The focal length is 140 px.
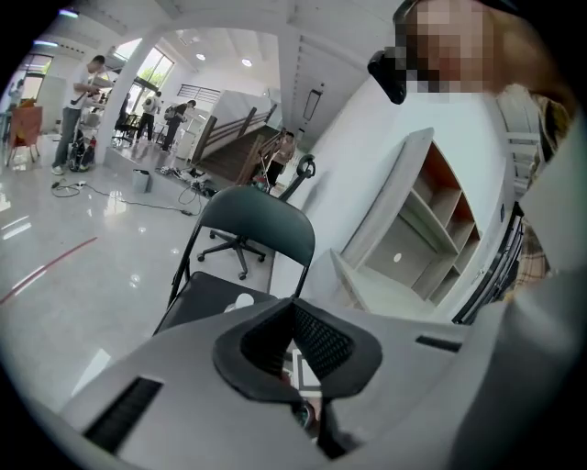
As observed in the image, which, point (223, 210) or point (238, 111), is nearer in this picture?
point (223, 210)

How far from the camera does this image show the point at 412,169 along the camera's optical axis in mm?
352

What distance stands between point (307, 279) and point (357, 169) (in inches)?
22.61

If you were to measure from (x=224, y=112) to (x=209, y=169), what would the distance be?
165.6 cm

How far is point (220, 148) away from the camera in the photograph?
3518 mm

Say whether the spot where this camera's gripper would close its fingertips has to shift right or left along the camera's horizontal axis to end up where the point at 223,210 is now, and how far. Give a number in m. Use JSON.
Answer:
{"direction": "left", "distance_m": 0.240}

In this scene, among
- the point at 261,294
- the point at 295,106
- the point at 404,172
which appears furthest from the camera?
the point at 295,106

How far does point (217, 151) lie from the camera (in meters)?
3.412

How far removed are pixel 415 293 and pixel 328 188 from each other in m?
0.862

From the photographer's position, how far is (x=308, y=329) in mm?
84

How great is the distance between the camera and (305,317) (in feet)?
0.286

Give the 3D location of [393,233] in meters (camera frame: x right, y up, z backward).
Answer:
(0.465, -0.002, -0.551)

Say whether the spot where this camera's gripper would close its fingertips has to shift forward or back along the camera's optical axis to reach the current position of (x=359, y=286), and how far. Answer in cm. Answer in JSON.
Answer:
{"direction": "forward", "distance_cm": 24.3}

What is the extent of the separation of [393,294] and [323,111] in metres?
3.660

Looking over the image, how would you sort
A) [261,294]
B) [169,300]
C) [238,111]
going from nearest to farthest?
1. [169,300]
2. [261,294]
3. [238,111]

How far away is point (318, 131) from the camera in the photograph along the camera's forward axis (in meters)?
3.421

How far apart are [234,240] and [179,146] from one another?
356.1 cm

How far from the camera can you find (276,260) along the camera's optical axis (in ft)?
4.758

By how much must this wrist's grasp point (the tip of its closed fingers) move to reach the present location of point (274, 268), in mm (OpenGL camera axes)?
(-176, -299, -1232)

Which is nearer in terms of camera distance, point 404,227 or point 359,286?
point 359,286

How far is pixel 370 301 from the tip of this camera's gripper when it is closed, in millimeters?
297

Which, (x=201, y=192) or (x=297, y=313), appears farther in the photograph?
(x=201, y=192)

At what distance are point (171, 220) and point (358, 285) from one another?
174.6cm

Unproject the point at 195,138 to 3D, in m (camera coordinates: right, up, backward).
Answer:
(-2.393, 2.379, -2.639)

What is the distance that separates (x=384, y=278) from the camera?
585 millimetres

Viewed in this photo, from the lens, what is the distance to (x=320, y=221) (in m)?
0.768

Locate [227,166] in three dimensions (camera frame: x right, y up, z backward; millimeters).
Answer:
(-1720, 1776, -3285)
